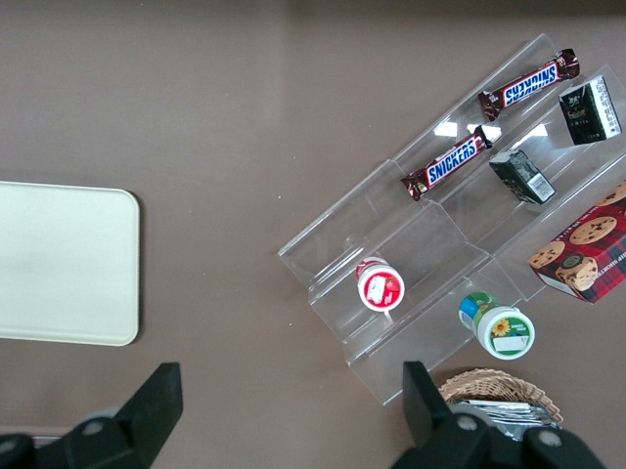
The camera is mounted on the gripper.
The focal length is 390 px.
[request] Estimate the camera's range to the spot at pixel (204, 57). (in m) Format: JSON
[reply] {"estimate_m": 0.584}
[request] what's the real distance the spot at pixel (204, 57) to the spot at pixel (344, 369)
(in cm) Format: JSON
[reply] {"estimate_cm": 53.5}
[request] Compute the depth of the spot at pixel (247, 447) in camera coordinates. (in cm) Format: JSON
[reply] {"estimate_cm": 66.3}
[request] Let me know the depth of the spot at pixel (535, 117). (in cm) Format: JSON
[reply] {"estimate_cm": 56.5}
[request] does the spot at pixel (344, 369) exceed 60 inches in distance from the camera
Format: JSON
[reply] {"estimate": false}
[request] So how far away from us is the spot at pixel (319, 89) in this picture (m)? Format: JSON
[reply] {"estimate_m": 0.583}
